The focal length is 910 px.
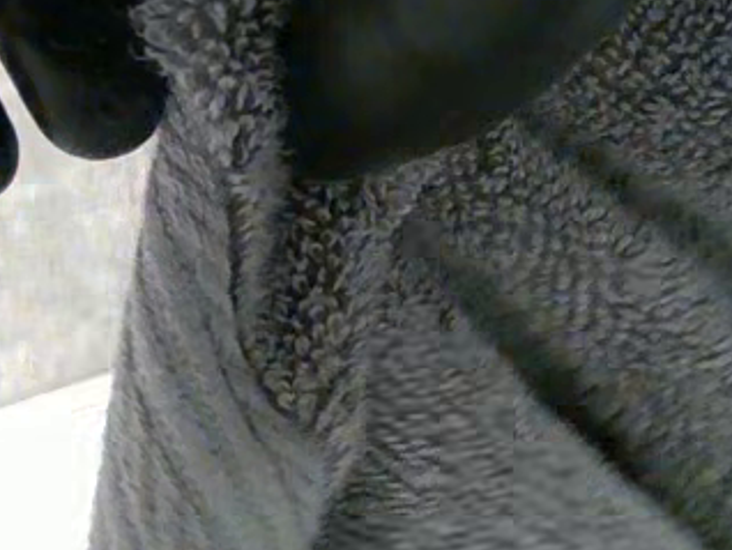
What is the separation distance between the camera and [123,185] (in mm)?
627

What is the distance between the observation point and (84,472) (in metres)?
0.512

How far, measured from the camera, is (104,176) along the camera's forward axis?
0.618 metres

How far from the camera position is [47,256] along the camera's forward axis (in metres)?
0.602

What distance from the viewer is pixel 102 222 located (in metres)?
0.622

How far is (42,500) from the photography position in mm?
484
